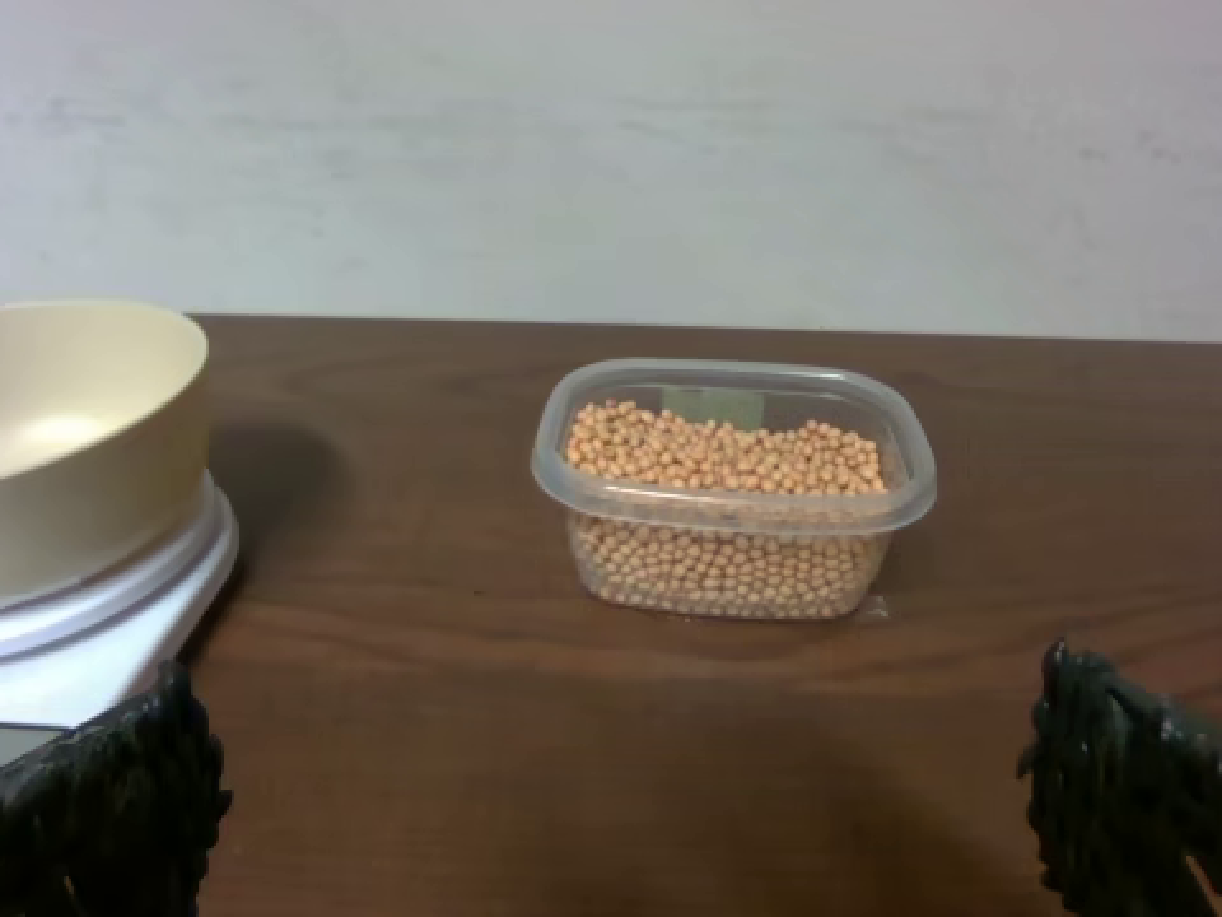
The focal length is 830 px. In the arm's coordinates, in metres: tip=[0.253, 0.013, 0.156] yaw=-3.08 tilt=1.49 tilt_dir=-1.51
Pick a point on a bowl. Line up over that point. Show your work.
Bowl: at (8, 419)
Spot straight below the gripper: below the image
Offset right in the image ≈ -0.275 m
Offset up in the image ≈ 0.266 m
Image right, in the arm's axes = (cos(yaw), sin(yaw)) = (cos(-3.08), sin(-3.08)) = (-0.998, -0.062)
Image up, in the arm's axes = (-sin(yaw), cos(yaw)) = (0.062, -0.998)
Move = offset right × image right + offset up × image up = -0.275 × (-0.998, -0.062) + 0.266 × (0.062, -0.998) = (0.291, -0.248) m
Goal = tip + move = (0.253, 0.013) + (0.291, -0.248) = (0.544, -0.235) m
Distance to move = √(0.291² + (-0.248)²) = 0.382 m
Already lined up (within 0.02 m)? 0.382 ≥ 0.02, so no
